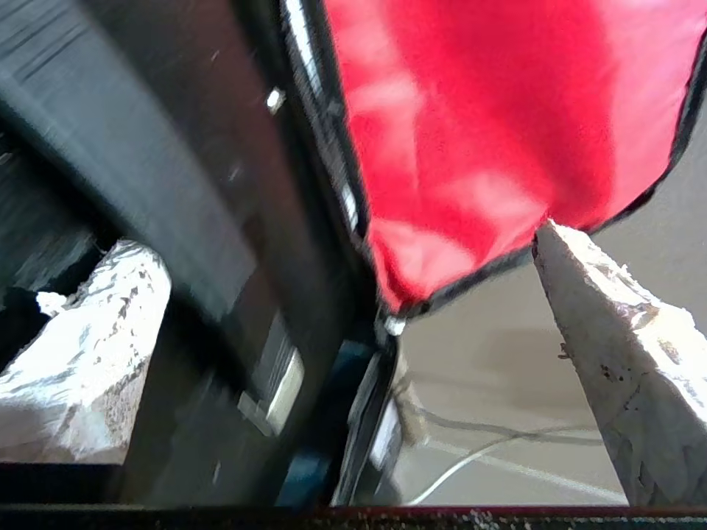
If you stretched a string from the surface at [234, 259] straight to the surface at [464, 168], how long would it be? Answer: 14.6 centimeters.
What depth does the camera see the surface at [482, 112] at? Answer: 24.0 centimeters.
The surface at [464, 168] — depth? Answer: 25.5 centimeters.
